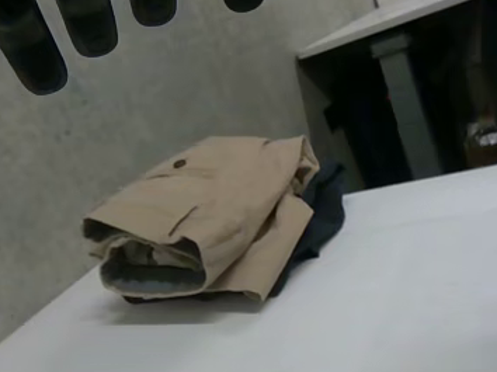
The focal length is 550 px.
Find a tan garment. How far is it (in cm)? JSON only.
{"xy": [215, 219], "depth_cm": 53.5}
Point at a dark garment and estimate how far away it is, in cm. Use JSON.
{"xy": [323, 194], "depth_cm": 65.1}
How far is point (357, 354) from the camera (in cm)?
41.3
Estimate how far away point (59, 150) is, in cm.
88.2
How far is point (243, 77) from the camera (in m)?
1.422
